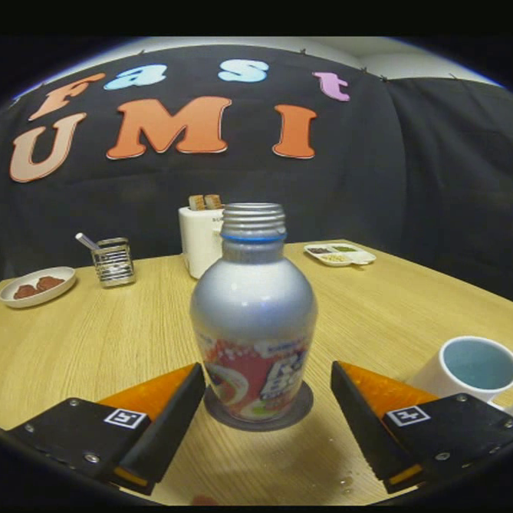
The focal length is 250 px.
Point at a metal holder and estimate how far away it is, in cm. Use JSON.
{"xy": [113, 261], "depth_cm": 37.2}
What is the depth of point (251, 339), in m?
0.105
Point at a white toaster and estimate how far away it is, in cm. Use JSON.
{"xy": [200, 238], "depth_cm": 40.6}
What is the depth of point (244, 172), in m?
0.604
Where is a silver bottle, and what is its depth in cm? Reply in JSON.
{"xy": [254, 317], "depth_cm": 10.3}
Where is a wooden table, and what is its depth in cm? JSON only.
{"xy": [85, 340], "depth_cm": 23.9}
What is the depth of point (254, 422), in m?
0.149
